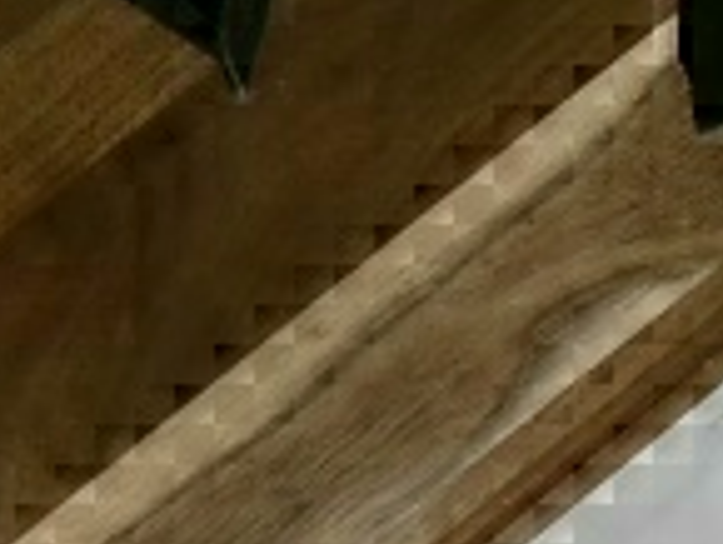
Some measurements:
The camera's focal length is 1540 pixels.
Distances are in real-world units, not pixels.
Point (102, 326) and point (670, 22) are 7.4 in apart.
The range from the camera to point (521, 311) is 17.7 in.
Relative to the camera, point (102, 326) sits at a depth of 17.2 in.
